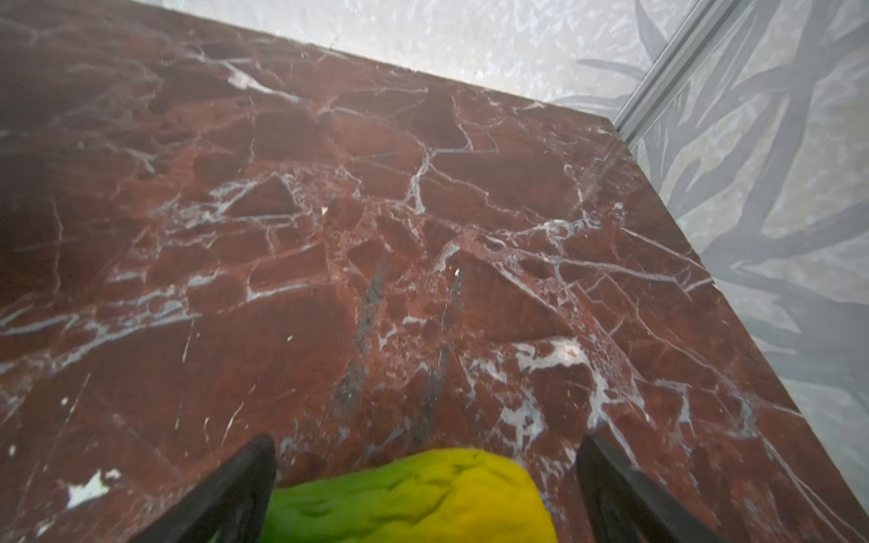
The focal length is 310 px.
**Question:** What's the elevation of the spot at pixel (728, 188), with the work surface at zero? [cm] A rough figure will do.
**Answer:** About 3 cm.

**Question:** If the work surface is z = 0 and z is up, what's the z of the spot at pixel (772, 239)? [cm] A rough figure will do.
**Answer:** About 3 cm.

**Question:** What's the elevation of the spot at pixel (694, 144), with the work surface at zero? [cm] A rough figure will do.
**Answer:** About 3 cm.

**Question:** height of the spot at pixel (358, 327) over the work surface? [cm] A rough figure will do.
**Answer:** About 0 cm.

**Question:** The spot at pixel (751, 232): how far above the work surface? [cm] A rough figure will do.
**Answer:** About 2 cm.

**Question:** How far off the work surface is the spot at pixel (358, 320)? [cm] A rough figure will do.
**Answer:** About 0 cm.

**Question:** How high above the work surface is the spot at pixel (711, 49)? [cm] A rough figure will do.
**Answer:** About 10 cm.

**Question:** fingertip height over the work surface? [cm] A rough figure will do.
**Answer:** About 6 cm.

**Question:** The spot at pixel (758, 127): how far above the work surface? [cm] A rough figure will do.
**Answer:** About 7 cm.

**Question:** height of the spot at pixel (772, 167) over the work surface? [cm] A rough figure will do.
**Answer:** About 6 cm.

